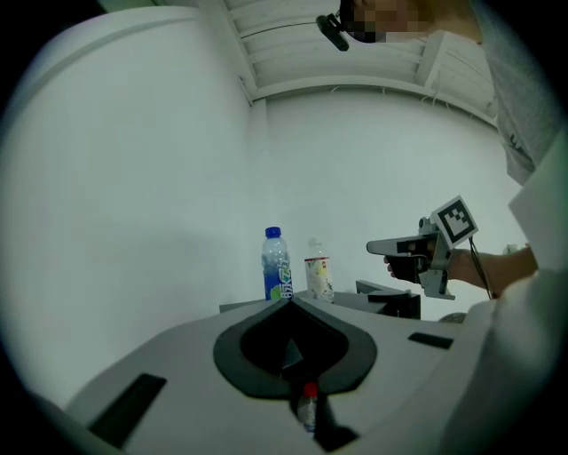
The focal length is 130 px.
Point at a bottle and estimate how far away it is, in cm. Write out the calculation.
Pixel: (275, 251)
Endpoints: (262, 264), (289, 261)
Size in the image = √((289 - 262)² + (264 - 261)²) = 27 px
Physical size ≈ 6.2 cm
Depth = focal length · physical size / size in the image = 130 · 6.2 / 27 = 29.9 cm
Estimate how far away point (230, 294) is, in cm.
49.9
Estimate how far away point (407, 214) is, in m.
0.662
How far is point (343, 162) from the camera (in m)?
0.801
